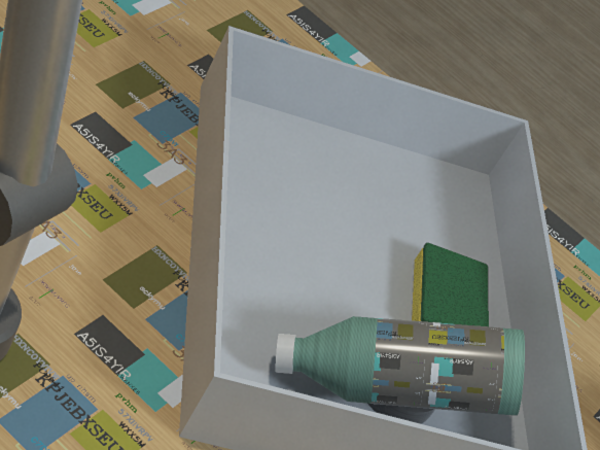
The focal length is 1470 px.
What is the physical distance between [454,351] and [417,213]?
0.895 feet

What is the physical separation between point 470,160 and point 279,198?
0.23 m

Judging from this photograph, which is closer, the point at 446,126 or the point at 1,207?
the point at 1,207

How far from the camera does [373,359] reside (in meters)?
1.10

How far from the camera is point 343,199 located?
132.5cm

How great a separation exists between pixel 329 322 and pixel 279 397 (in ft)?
0.58

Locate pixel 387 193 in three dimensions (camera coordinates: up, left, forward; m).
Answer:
(0.029, -0.080, 1.355)

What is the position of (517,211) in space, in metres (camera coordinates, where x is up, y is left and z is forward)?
(0.012, -0.198, 1.350)

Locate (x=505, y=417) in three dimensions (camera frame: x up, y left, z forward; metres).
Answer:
(-0.158, -0.169, 1.218)

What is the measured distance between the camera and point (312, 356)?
1.12 metres

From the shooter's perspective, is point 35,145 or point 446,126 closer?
point 35,145

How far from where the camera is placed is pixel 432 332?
1.11 meters

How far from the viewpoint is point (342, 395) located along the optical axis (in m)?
1.12

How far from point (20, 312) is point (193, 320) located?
143 millimetres

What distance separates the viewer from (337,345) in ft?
3.64

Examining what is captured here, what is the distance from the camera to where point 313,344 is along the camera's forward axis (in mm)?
1120

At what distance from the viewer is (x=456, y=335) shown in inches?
43.67

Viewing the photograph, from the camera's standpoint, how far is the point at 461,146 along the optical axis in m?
1.41

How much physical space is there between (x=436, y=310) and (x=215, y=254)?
0.713 ft

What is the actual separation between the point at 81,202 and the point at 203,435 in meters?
0.24
